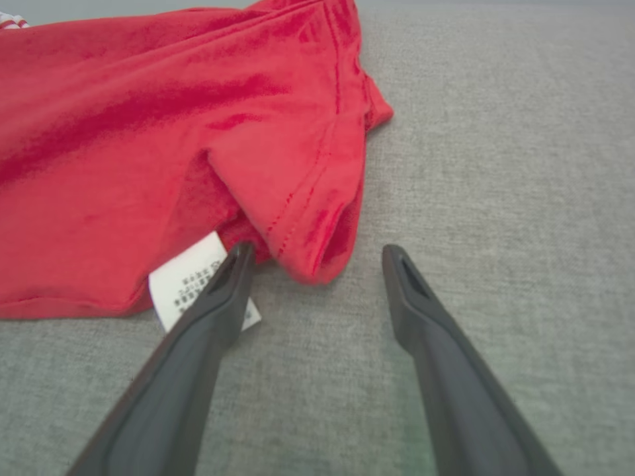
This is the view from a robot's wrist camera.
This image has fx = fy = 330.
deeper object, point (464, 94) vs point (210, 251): Point (464, 94)
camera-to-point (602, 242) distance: 11.2 cm
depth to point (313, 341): 10.1 cm
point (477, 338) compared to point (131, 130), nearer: Point (477, 338)
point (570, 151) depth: 14.0 cm
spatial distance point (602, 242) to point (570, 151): 5.0 cm
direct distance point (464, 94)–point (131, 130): 17.8 cm
